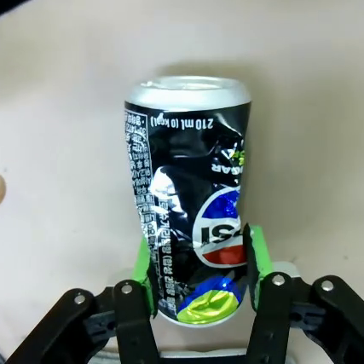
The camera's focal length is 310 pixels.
- please estimate depth for the can located at x=186, y=186
A. 61 mm
B. 109 mm
- B.
- Determine the physical width of the can located at x=186, y=186.
A. 40 mm
B. 24 mm
- A.
